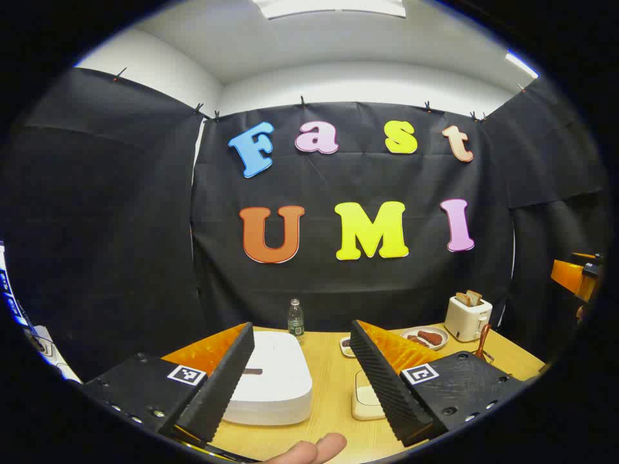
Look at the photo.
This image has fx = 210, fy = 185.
Q: Does the small bottle at <296, 319> fall at a range of less than 100 centimeters from the camera?
A: Yes
Q: how far away is the toaster at <467, 316> from the camera in this shot
A: 50 centimeters
Q: How long would a straight line from the toaster at <467, 316> to the small bottle at <296, 319> be?
A: 60 centimeters
Q: Farther one, the spot at pixel <414, 332> or the spot at pixel <207, 129>?
A: The spot at pixel <207, 129>
Q: Nearer to camera: the spot at pixel <202, 370>, or the spot at pixel <267, 240>?
A: The spot at pixel <202, 370>
Q: How far is the spot at pixel <339, 159> from where the picture was taken?
A: 91 centimeters
